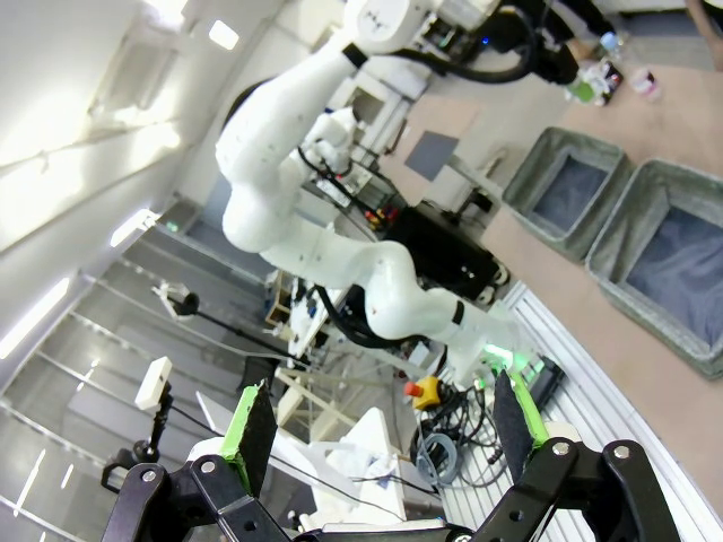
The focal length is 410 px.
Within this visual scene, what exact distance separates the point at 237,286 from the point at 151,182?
1.685 m

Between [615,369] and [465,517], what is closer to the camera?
[615,369]

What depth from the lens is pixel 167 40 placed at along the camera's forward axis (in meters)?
2.473

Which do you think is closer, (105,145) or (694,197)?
(694,197)

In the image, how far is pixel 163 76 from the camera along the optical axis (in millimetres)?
2829

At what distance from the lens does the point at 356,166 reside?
2243mm

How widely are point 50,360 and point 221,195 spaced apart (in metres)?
3.672

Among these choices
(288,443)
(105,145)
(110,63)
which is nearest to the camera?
(288,443)

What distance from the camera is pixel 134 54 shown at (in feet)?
7.079

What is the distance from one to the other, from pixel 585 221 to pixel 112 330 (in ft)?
11.974

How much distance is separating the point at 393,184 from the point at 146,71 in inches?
79.64

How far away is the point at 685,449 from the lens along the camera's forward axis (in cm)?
36.9

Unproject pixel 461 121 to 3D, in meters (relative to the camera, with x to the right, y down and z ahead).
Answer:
(0.494, -0.790, 1.894)

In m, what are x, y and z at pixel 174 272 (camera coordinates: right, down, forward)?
(-2.177, -0.116, 4.536)

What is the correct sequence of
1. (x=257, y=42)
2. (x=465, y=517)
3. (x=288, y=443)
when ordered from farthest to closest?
(x=257, y=42), (x=288, y=443), (x=465, y=517)

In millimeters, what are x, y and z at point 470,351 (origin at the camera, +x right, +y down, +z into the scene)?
(252, 159, 924)

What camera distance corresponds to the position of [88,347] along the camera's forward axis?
2.843 m

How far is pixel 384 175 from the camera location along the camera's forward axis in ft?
8.552

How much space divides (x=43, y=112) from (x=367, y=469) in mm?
2212

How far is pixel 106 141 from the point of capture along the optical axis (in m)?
2.541

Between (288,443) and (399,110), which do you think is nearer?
(288,443)

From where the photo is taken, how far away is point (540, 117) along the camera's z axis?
2.600 m

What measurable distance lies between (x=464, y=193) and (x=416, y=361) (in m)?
1.267
